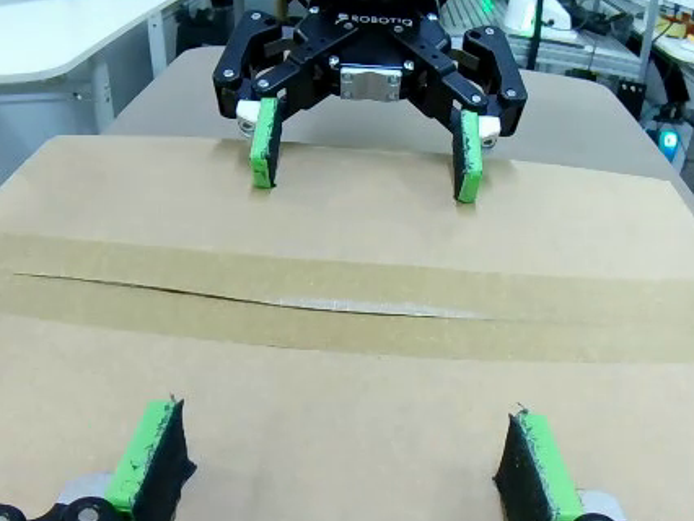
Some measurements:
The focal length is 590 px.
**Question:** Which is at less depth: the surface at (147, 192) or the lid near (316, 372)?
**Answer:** The lid near (316, 372)

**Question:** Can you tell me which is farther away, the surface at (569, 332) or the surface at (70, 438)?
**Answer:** The surface at (569, 332)

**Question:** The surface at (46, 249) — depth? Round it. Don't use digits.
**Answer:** Twenty-one centimetres

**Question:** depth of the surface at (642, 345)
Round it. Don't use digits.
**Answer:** Eighteen centimetres

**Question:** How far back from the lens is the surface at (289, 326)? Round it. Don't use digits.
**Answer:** Eighteen centimetres

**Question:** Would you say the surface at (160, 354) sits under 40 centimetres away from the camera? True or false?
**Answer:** True

